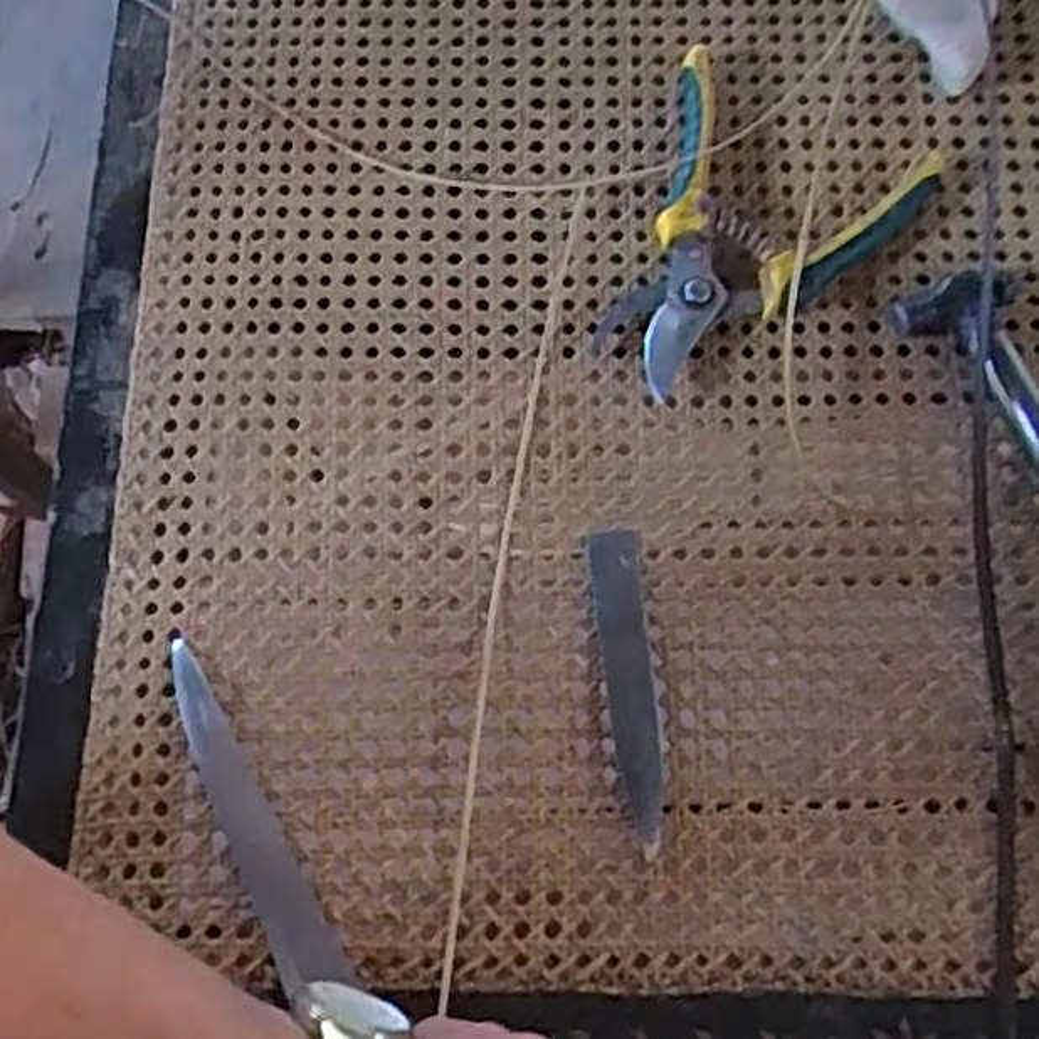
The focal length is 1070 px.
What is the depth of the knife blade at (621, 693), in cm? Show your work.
Opposite edges: (610, 531), (650, 858)
Actual size across the line of sight ≈ 14.7 cm
Size in the image = sqrt((650 - 610)^2 + (858 - 531)^2) = 329 px
Distance from the camera = focal length * actual size / size in the image = 1070 * 14.7 / 329 = 47.8 cm
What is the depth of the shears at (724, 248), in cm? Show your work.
Opposite edges: (593, 349), (940, 157)
Actual size across the line of sight ≈ 19.5 cm
Size in the image = sqrt((940 - 593)^2 + (349 - 157)^2) = 397 px
Distance from the camera = focal length * actual size / size in the image = 1070 * 19.5 / 397 = 52.6 cm
